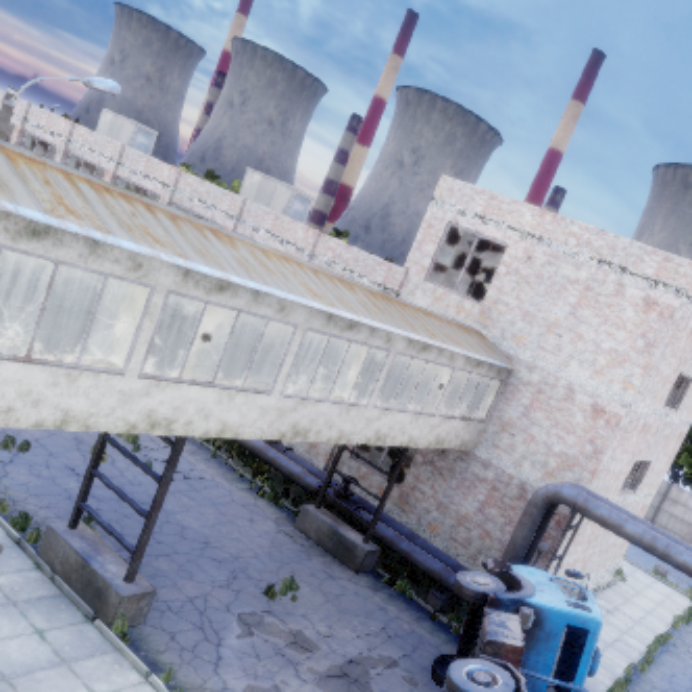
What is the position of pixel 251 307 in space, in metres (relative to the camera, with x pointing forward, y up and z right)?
(12.75, 0.61, -1.59)

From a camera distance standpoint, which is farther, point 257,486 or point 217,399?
point 257,486

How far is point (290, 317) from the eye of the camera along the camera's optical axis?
44.4 feet

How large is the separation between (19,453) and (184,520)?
4818mm

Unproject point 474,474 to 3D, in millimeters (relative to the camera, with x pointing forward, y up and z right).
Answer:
(21432, -4279, 4294)

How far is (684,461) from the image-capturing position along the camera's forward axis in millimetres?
39811

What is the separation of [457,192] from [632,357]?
8.59 metres

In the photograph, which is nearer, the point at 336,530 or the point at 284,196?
the point at 336,530

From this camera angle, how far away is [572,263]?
2050 centimetres

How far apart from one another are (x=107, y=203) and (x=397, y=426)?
9015mm

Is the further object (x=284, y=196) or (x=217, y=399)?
(x=284, y=196)

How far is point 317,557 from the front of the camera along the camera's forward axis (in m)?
20.1

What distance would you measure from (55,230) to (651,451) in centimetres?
2077

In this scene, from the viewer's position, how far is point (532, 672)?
13963mm

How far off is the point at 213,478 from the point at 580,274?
13.9 meters

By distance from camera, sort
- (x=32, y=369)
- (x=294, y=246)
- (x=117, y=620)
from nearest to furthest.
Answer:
(x=32, y=369) < (x=117, y=620) < (x=294, y=246)

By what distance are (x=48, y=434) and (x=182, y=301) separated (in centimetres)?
897

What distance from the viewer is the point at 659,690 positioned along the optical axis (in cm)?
1889

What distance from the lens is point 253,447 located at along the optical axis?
24754 mm

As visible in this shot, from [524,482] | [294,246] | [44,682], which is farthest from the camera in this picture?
[294,246]

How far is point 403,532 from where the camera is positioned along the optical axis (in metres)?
21.3

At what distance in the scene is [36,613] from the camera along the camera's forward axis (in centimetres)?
1362

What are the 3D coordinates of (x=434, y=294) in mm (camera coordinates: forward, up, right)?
(23525, 1700, 3214)
